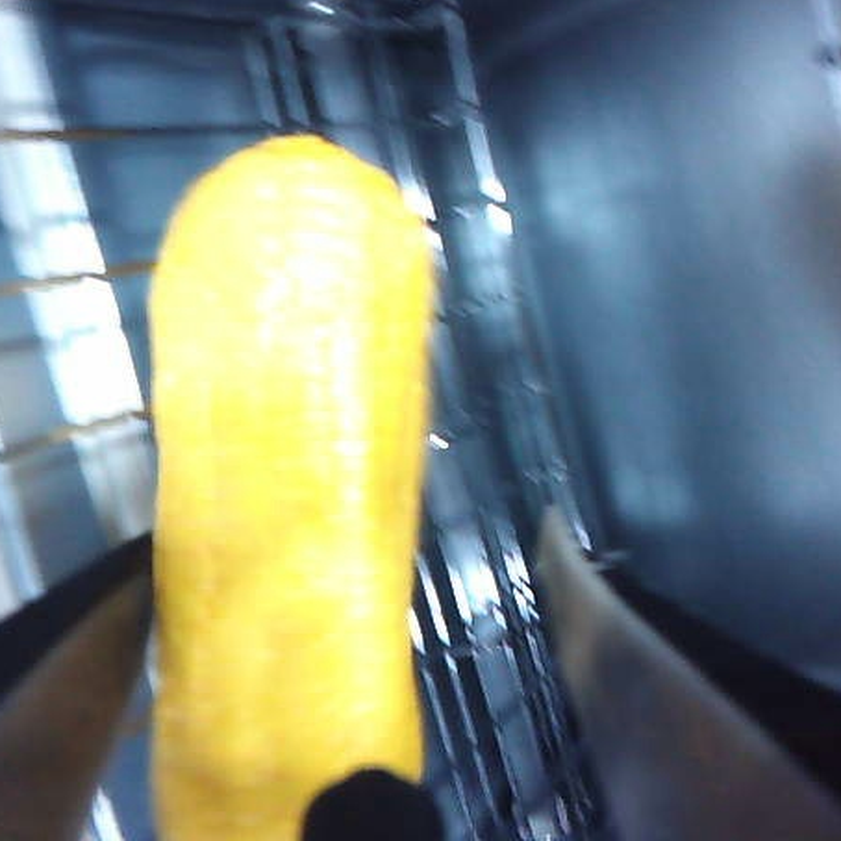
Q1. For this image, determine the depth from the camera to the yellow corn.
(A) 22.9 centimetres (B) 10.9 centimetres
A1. (B) 10.9 centimetres

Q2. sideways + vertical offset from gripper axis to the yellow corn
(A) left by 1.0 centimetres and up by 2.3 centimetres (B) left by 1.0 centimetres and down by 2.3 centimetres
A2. (A) left by 1.0 centimetres and up by 2.3 centimetres

